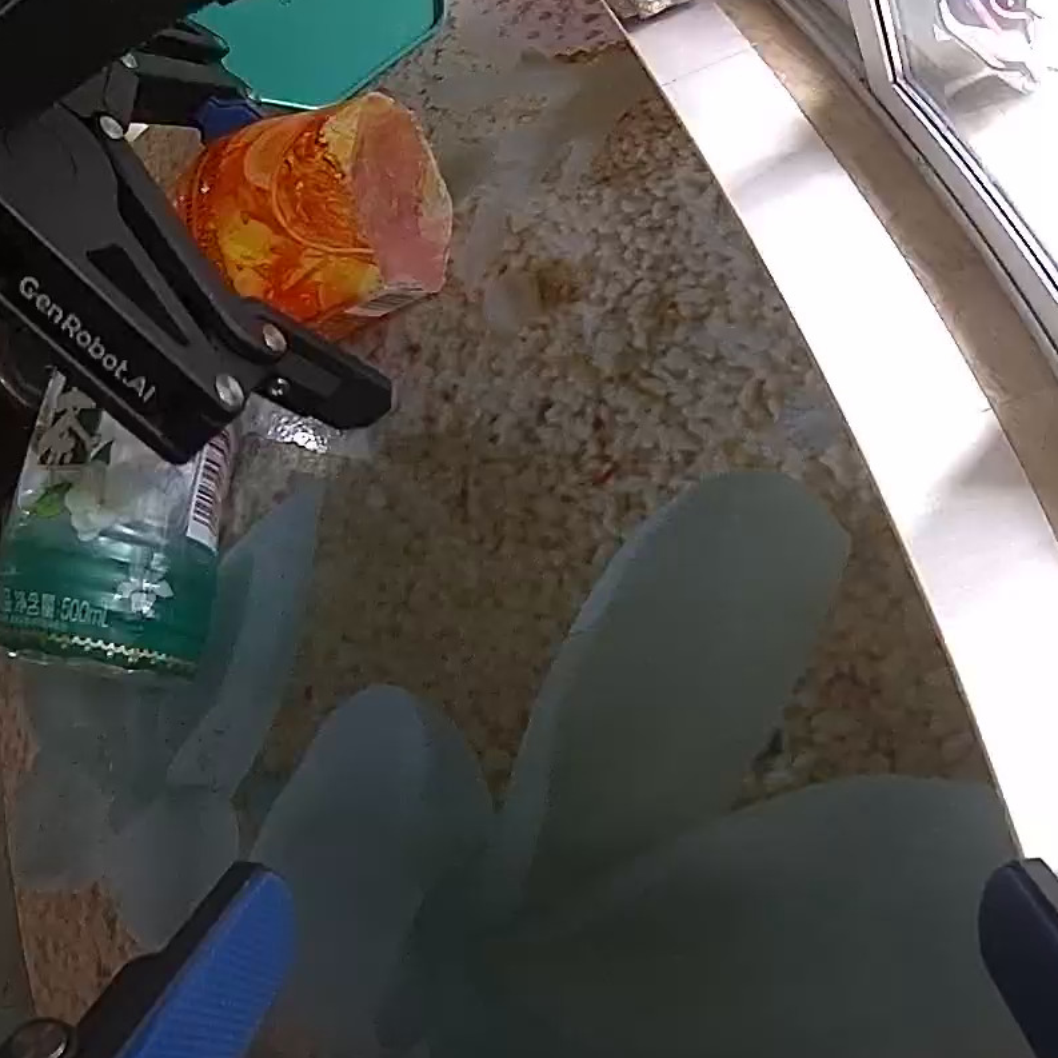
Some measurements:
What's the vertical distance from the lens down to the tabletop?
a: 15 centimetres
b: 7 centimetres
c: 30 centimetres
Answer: a: 15 centimetres
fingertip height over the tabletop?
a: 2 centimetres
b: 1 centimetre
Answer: a: 2 centimetres
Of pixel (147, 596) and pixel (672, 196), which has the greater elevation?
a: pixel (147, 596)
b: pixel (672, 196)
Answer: a: pixel (147, 596)
